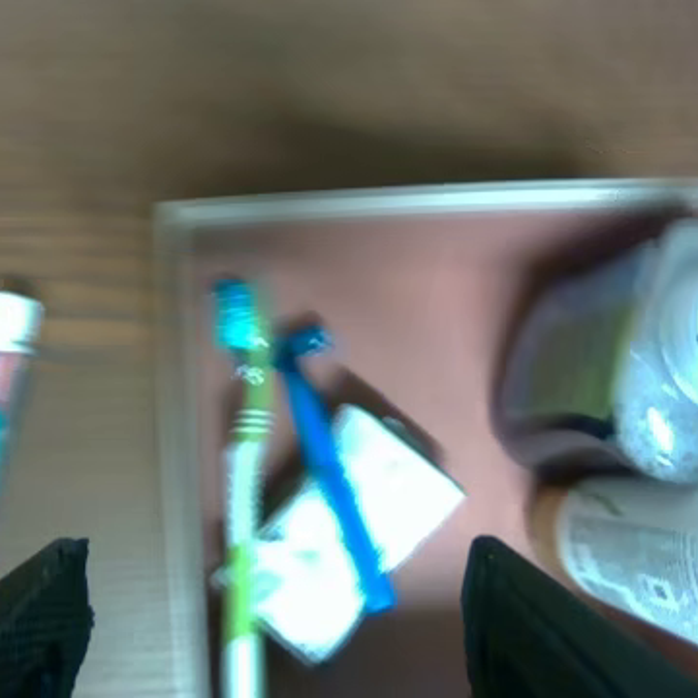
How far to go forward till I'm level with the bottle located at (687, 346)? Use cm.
Approximately 8.0 cm.
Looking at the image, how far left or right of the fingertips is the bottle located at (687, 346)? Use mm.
Estimate: 114 mm right.
